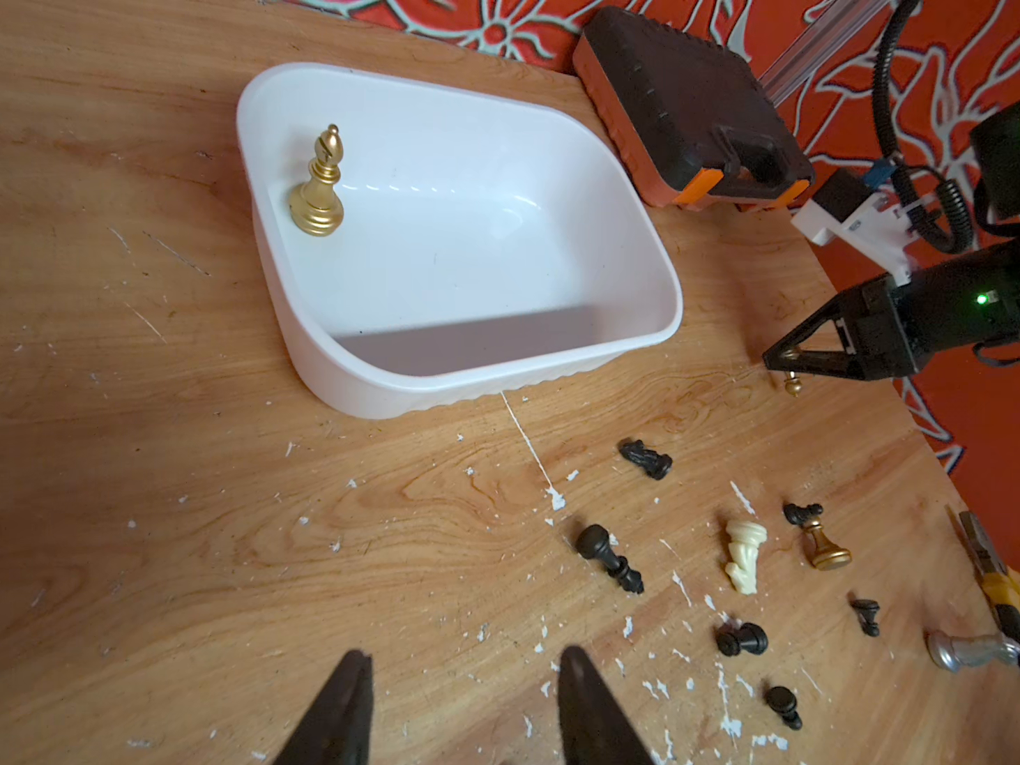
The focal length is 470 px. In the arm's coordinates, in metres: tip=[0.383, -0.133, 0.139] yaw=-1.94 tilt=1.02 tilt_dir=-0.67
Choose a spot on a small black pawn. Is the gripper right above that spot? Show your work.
Small black pawn: at (783, 701)
Where the gripper would land: (335, 669)
Offset right in the picture ≈ 0.267 m
Offset up in the picture ≈ -0.018 m
Picture right, in the arm's axes = (cos(yaw), sin(yaw)) = (cos(-1.94), sin(-1.94)) = (-0.361, -0.933)
Picture up, in the arm's axes = (-sin(yaw), cos(yaw)) = (0.933, -0.361)
Move = offset right × picture right + offset up × picture up = 0.267 × (-0.361, -0.933) + (-0.018) × (0.933, -0.361) = (-0.113, -0.243) m
Target = tip + move = (0.383, -0.133) + (-0.113, -0.243) = (0.270, -0.376) m
Distance to move = √((-0.113)² + (-0.243)²) = 0.268 m
Lined up (within 0.02 m)? 0.268 ≥ 0.02, so no
